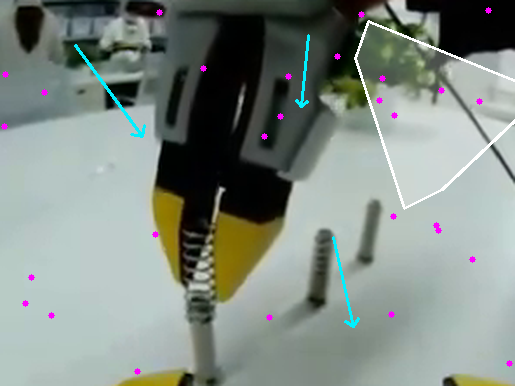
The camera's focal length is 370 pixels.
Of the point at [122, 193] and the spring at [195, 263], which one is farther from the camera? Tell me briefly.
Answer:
The point at [122, 193] is more distant.
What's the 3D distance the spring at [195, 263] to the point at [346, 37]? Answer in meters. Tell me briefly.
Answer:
About 0.117 m apart.
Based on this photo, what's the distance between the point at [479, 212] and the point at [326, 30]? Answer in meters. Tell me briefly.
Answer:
Around 0.438 m.
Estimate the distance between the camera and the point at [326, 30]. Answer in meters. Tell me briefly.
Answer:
The depth is 0.120 m.
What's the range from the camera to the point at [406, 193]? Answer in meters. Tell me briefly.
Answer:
Looks like 0.499 m.
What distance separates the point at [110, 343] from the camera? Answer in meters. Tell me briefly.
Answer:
Maybe 0.217 m.
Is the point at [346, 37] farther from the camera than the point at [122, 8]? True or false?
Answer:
false
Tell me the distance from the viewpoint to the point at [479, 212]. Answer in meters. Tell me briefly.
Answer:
About 0.444 m from the camera.
